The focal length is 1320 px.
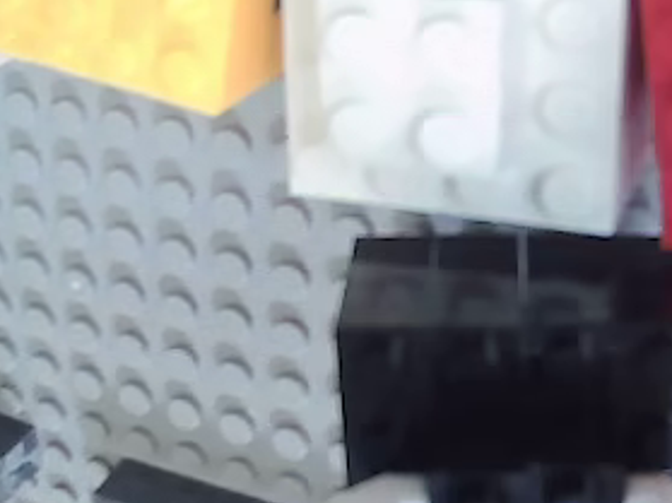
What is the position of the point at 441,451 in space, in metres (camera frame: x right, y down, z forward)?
(0.009, 0.018, 0.117)

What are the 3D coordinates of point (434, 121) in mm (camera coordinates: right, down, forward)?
(8, -11, 113)

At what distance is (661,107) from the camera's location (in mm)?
109

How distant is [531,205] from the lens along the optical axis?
0.116 metres

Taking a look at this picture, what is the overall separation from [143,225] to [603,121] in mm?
72

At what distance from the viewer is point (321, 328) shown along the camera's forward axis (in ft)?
0.520

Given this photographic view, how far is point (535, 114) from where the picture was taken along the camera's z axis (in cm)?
11.3

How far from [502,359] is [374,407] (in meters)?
0.013

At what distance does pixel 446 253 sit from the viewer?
0.408ft

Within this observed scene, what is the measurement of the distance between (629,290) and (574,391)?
0.010 metres

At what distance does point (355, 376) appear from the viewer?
4.54 inches

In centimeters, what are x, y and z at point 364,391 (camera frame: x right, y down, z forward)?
(0.3, 1.2, 11.6)

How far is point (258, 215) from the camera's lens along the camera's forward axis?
6.12 inches

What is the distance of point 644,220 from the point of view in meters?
0.131

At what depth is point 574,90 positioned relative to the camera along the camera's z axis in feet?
0.362
